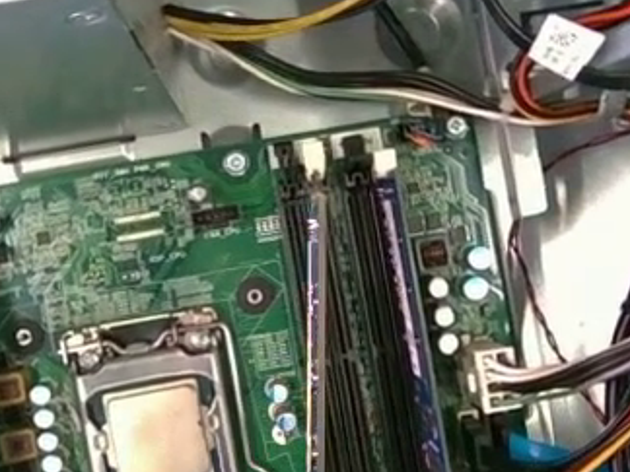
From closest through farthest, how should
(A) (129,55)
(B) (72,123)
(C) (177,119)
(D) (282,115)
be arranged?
(A) (129,55) → (B) (72,123) → (C) (177,119) → (D) (282,115)

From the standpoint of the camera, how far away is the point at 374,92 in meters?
0.248

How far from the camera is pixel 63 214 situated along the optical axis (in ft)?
0.802

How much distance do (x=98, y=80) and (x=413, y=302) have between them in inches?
4.33

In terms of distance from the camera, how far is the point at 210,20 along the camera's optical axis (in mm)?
230

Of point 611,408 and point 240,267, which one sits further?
point 240,267

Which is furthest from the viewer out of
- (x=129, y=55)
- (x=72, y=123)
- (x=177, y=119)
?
(x=177, y=119)

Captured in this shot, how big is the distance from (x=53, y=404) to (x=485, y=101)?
167mm

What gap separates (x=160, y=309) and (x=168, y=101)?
74 mm

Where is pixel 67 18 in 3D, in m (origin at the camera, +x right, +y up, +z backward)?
(-0.039, 0.034, -0.117)

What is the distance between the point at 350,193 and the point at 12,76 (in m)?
0.122

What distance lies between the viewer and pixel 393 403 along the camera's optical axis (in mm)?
247

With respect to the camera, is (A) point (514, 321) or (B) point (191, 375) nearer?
(B) point (191, 375)

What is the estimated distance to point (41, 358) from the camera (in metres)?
0.243

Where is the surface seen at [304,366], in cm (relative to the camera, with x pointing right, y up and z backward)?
(-0.4, -4.2, -25.1)

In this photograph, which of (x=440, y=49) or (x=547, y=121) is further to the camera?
(x=440, y=49)

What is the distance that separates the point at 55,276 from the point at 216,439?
7.3 cm

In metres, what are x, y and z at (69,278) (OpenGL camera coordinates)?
(-0.079, -0.014, -0.244)

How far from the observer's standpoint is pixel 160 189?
0.812 ft

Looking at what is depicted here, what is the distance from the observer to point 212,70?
0.850ft

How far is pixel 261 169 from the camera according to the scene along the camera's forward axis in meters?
0.250

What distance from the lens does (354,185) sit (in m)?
0.242

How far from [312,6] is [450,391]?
0.448 feet
